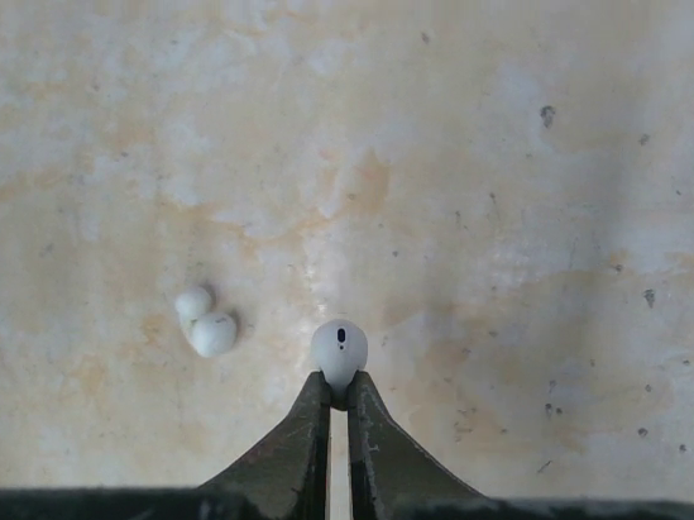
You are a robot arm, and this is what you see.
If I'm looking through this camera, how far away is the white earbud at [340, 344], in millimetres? Close to 129 millimetres.
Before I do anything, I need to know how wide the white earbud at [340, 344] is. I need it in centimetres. Just about 1.3 centimetres.
